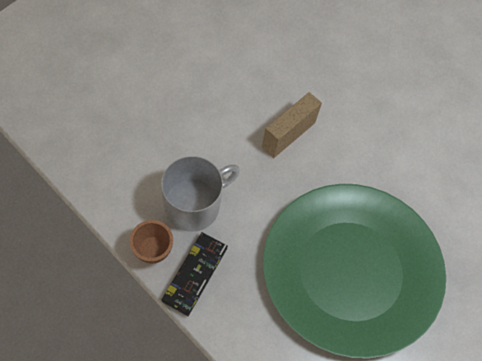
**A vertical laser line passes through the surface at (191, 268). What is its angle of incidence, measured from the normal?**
0°.

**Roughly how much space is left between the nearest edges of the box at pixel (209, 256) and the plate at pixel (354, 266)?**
50 millimetres.

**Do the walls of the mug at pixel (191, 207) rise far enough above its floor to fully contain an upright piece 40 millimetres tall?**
Yes.

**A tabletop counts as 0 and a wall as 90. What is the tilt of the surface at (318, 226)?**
16°.

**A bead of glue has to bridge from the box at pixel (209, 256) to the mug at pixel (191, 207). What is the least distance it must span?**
7 millimetres.

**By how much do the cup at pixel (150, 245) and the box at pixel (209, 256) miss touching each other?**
23 millimetres.

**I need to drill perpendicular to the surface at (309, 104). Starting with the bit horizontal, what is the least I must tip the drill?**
90°.

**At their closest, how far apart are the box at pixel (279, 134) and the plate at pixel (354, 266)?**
76 millimetres.

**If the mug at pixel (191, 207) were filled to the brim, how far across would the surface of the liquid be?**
79 millimetres.

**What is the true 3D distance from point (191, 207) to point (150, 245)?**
80 millimetres.

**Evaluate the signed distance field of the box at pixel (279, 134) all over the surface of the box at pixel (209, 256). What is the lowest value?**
158 millimetres.

